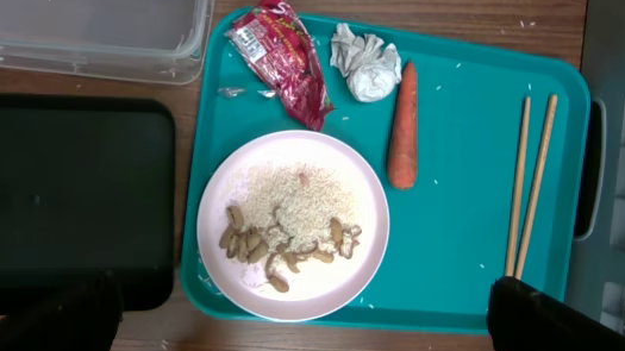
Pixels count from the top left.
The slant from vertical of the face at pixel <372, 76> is 78°.
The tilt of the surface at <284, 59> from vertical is 73°.
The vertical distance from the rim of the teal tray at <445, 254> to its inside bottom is 13 millimetres.
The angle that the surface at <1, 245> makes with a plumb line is 89°.
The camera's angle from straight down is 10°.
